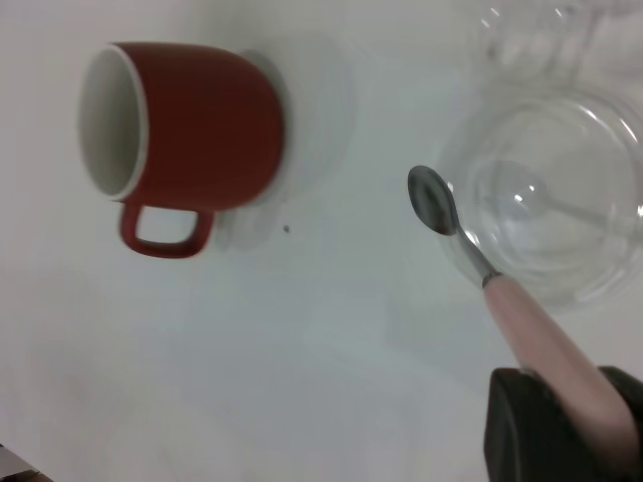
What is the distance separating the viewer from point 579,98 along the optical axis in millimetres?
230

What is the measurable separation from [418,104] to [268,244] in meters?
0.131

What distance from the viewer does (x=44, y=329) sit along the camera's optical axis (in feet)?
2.073

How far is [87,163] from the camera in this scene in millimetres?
335

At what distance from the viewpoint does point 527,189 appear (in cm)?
24.7

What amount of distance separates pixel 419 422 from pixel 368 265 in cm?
8.1

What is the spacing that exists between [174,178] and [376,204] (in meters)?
0.101

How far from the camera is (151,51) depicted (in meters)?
0.302

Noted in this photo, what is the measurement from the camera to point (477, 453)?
27.8cm

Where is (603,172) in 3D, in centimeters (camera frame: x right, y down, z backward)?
(10.5, -2.7, -22.7)

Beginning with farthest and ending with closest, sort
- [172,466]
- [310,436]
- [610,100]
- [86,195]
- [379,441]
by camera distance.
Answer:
[86,195] > [172,466] > [310,436] > [379,441] > [610,100]

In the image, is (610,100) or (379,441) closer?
(610,100)

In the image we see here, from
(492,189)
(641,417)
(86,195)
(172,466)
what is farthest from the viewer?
(86,195)

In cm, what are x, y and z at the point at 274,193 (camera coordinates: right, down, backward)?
(-2.4, -3.1, -35.8)

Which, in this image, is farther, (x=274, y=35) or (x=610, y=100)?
(x=274, y=35)

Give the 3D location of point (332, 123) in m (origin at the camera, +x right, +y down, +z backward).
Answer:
(0.008, -0.065, -0.320)

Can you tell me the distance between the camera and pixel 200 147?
0.999 ft

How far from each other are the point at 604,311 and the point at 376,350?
4.61 inches

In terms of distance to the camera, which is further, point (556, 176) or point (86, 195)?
point (86, 195)

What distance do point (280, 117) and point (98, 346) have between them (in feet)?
1.020

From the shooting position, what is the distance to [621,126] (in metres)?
0.221

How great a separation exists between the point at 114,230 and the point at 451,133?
33.0 centimetres

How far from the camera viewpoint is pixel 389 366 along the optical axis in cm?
30.9
